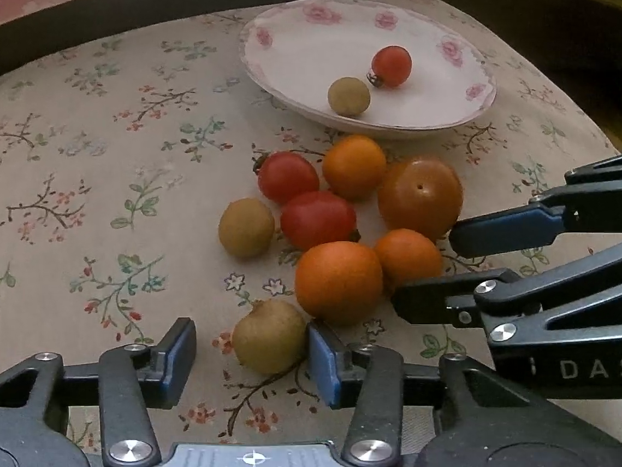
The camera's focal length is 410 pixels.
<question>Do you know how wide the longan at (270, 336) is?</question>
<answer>27 millimetres.</answer>
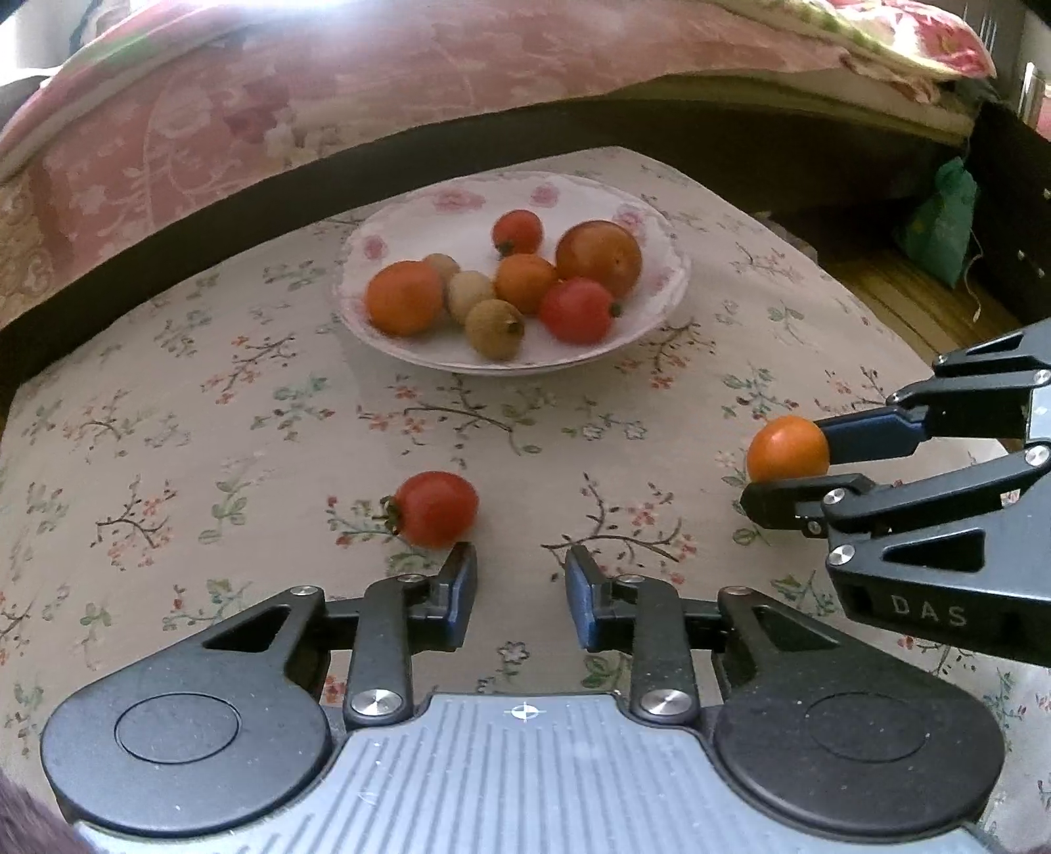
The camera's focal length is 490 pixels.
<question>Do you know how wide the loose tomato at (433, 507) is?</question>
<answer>29 millimetres.</answer>
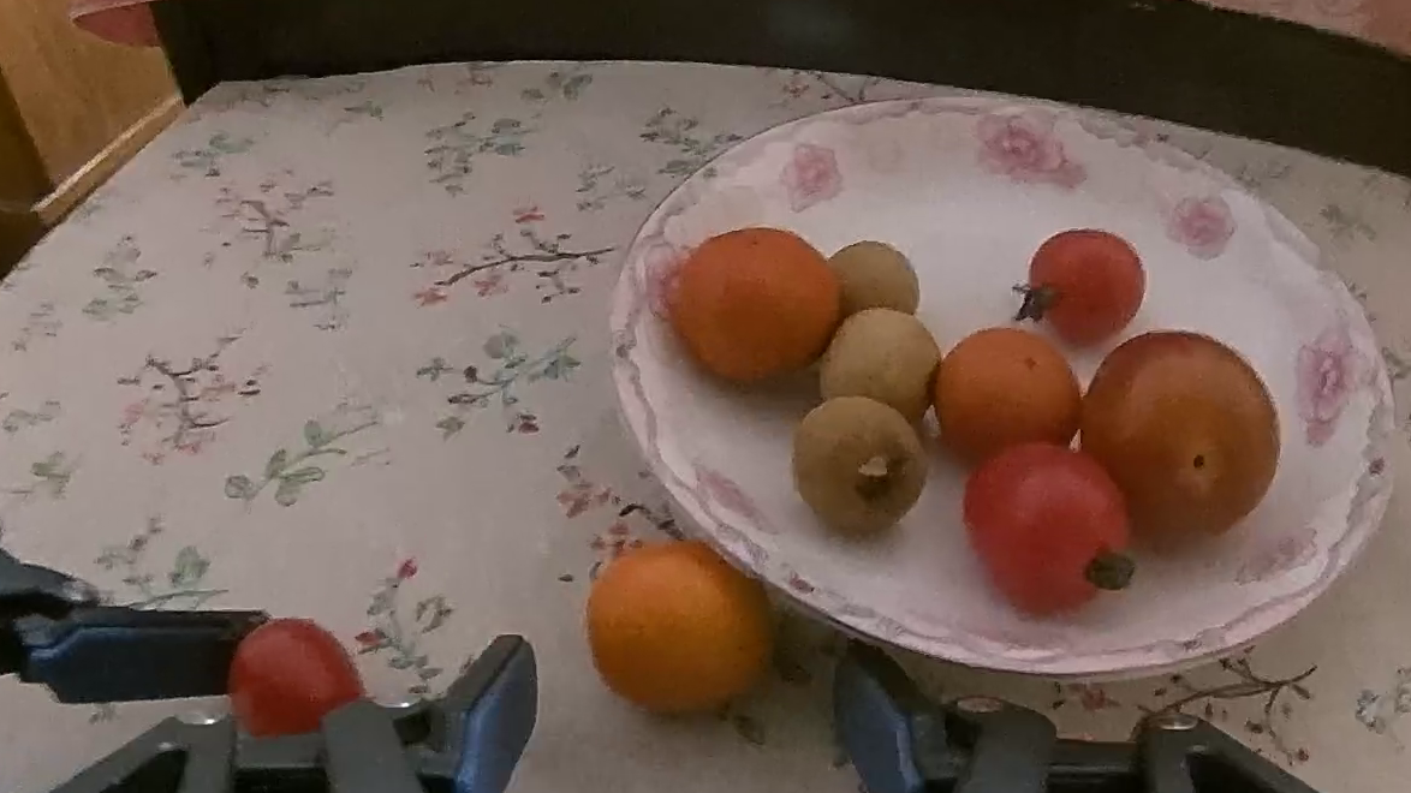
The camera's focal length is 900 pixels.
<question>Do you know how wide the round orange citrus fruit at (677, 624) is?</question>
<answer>34 millimetres.</answer>
